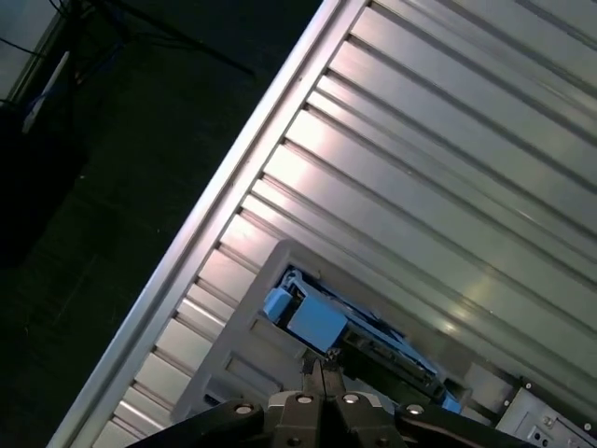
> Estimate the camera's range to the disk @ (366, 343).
20.2 centimetres
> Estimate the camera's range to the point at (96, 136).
117.0 centimetres
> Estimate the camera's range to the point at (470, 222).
35.5 centimetres
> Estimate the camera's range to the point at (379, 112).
35.7 centimetres
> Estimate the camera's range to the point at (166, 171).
115.9 centimetres
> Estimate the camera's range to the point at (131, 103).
117.0 centimetres
